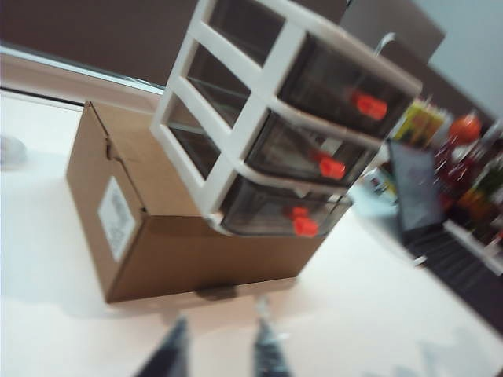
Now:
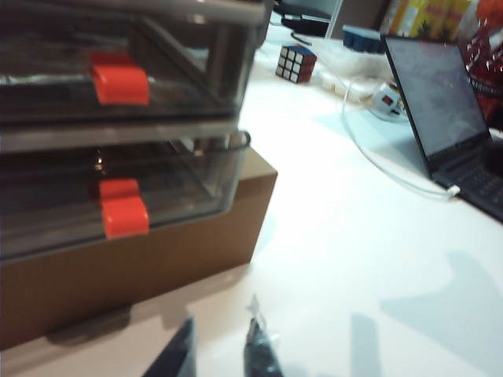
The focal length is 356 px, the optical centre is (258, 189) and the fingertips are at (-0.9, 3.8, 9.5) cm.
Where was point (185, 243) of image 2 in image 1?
[277, 252]
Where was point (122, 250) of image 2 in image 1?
[247, 247]
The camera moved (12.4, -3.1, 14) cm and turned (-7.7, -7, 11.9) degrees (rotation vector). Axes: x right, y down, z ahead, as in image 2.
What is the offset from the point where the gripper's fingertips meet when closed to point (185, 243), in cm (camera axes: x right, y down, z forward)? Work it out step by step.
Match in image 1: (277, 252)
Lens distortion: small
Corrected for the turn = (277, 252) rotated by (7.7, 7, -11.9) degrees = (328, 195)
Disparity in x = 328 - 185 = 143 px
Pixels from centre = 328 - 258 = 70 px
Depth = (focal length · move right - pixels from centre · move ahead) / disparity = (356 · 12.4 - 70 · 14) / 143 = (4414.4 - 980) / 143 = 3434.4 / 143 = 24.0 cm
Right of the camera = (x - centre x) · depth / focal length = (185 - 258) · 24.0 / 356 = -4.9 cm
Down from the camera = (y - centre y) · depth / focal length = (243 - 189) · 24.0 / 356 = 3.6 cm
Offset = (right, down, depth) - fingertips = (-4.9, 3.6, 24.0) - (-0.9, 3.8, 9.5) = (-4.0, -0.2, 14.5) cm
Would closing now pinch that exact spot? no
